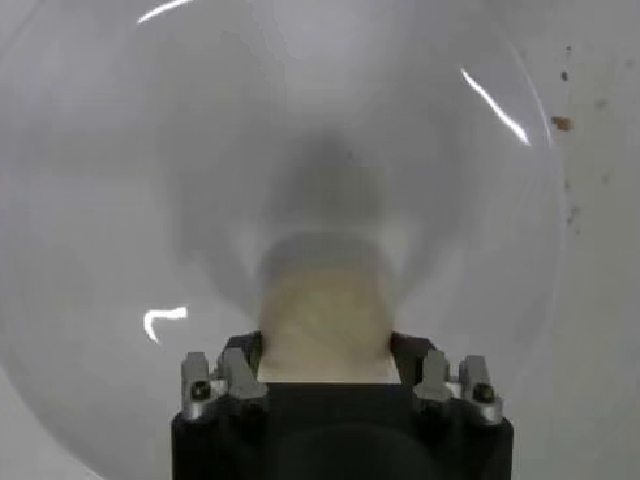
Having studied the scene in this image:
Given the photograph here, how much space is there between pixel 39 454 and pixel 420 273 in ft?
0.788

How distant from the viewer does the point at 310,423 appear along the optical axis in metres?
0.144

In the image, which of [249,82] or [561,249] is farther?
[561,249]

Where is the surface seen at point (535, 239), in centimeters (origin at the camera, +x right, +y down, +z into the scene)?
(13.5, 0.0, 27.0)

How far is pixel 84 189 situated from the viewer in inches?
8.68

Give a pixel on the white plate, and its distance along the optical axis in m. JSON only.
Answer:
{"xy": [81, 196], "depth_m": 0.221}

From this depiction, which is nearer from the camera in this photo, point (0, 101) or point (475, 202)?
point (0, 101)

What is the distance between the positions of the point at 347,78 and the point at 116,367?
0.205 meters

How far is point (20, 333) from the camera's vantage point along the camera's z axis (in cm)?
22.0

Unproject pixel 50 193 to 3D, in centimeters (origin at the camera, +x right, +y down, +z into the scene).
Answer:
(-14.0, -2.4, 21.6)

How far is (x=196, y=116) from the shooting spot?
0.228 m

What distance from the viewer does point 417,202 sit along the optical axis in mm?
255

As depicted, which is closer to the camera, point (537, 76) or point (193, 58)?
point (193, 58)

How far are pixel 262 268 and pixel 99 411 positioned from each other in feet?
0.390

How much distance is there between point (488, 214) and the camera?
26.4 cm

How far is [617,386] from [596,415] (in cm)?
2.4

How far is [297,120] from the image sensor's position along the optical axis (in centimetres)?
23.8

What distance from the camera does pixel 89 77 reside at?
0.691 ft
